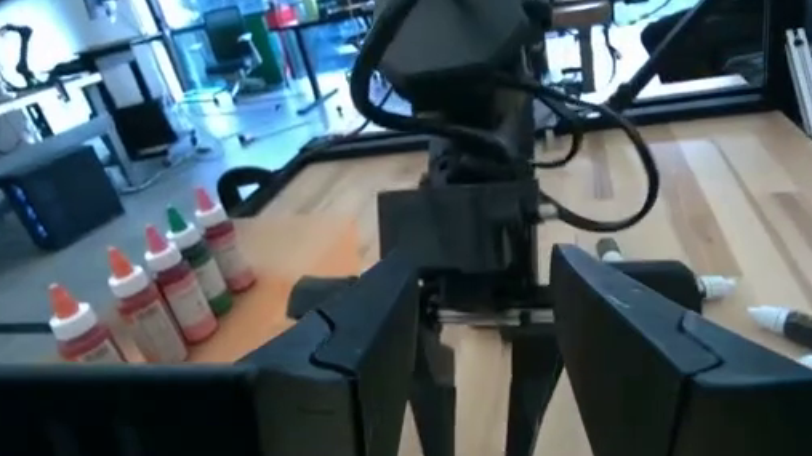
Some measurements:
Suppose I rotate this shot 90° counterclockwise to make it portrait. Will the small vial at 806,328 sit lower or higher in the frame than the red-labelled vial at 87,344?
Higher
If the small vial at 806,328 tows the red-labelled vial at 87,344 behind it, which way is the pair heading in the image, left or right?
Right
